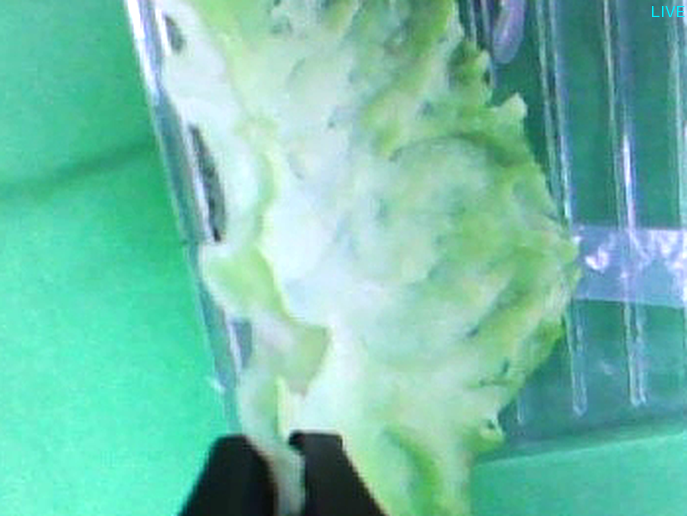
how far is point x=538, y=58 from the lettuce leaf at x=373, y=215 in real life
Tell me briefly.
Best guess: 40 mm.

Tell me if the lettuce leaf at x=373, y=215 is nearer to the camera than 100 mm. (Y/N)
N

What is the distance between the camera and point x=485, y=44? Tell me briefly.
I'd estimate 169 mm.

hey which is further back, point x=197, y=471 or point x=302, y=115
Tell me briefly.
I'd go with point x=197, y=471.

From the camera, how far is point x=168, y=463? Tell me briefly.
Estimated at 198 mm.

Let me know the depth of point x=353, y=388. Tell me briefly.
It's about 167 mm away.

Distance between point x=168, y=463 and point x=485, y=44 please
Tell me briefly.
Close to 103 mm.

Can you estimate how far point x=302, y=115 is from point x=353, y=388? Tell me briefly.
Around 47 mm.

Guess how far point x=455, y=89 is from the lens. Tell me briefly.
That's 168 mm.

